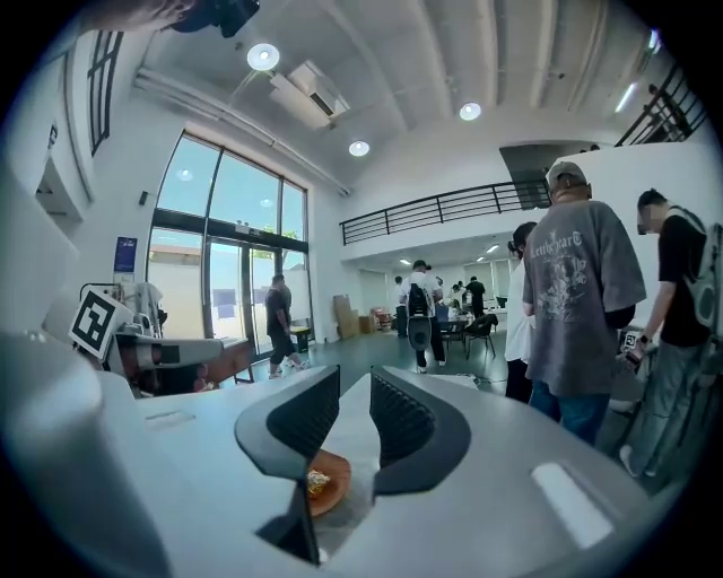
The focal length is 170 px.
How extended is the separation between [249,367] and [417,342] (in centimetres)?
225.3

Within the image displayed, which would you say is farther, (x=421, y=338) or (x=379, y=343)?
(x=379, y=343)

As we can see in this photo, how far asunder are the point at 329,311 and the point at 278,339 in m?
2.142

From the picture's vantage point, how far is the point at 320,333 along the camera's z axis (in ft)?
14.056

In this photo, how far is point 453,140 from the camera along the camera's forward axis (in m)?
3.637

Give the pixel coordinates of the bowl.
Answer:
(330, 483)

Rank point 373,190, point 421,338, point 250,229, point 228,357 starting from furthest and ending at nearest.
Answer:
point 373,190 → point 250,229 → point 421,338 → point 228,357

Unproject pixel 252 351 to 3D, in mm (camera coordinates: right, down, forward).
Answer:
(-2068, 1324, 2898)

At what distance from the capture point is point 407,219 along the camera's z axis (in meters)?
4.461

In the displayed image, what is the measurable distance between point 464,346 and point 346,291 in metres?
3.665

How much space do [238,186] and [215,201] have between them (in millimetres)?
675

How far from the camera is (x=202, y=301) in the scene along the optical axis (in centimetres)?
224.6

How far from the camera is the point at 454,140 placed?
3625 millimetres

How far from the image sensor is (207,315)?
2.285 meters

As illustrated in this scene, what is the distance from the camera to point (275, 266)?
11.987ft

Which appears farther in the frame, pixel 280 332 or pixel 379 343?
pixel 379 343

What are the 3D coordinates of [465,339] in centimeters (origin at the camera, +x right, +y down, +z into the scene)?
(211.7, 109.6, 297.0)

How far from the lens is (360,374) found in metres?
2.495
